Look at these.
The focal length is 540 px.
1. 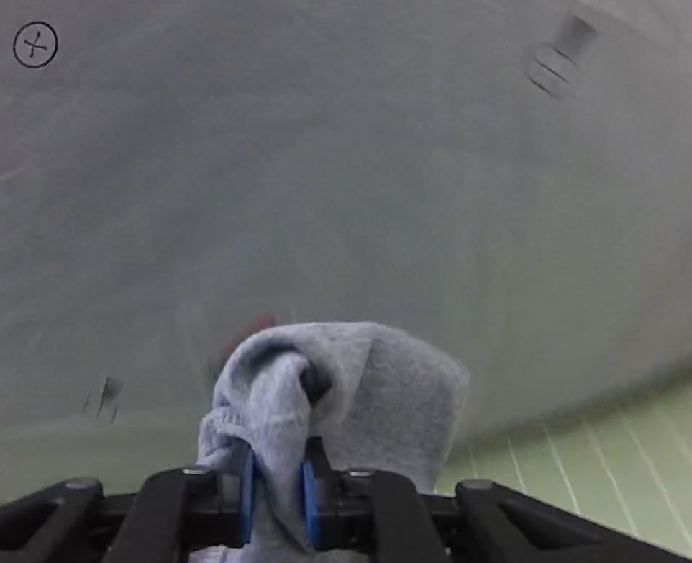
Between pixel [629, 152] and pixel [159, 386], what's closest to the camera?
pixel [629, 152]
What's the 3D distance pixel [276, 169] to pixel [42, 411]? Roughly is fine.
34 cm
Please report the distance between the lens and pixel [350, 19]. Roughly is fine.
30 cm
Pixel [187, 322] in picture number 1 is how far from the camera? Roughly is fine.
39 cm
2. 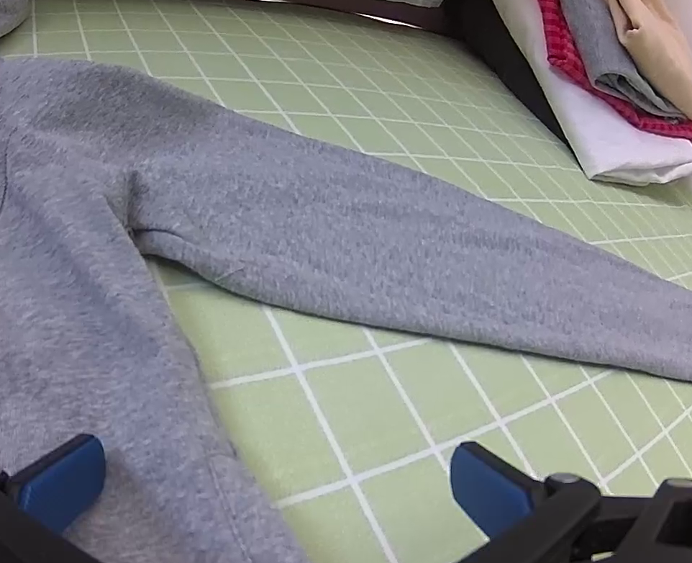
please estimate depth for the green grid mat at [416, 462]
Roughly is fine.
20 cm
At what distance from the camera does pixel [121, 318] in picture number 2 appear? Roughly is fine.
17 cm
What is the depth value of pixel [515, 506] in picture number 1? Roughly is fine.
8 cm
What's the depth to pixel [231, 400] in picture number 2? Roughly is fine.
19 cm
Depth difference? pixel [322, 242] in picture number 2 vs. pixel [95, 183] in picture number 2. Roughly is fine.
6 cm
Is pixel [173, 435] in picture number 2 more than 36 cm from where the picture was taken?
no
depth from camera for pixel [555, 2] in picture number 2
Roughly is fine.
53 cm
